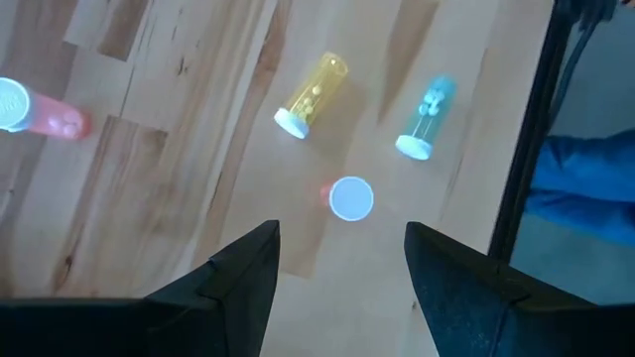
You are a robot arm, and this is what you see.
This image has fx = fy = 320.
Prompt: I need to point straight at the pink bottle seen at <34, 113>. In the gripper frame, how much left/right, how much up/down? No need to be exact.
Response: 0.17 m to the left, 0.03 m up.

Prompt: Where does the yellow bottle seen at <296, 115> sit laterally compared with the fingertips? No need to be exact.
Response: 0.03 m to the left.

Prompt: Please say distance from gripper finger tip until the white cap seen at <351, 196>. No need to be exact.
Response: 0.08 m.

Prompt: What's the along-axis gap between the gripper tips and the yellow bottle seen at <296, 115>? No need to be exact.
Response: 0.13 m.

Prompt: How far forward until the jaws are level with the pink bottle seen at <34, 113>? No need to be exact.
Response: 0.08 m.

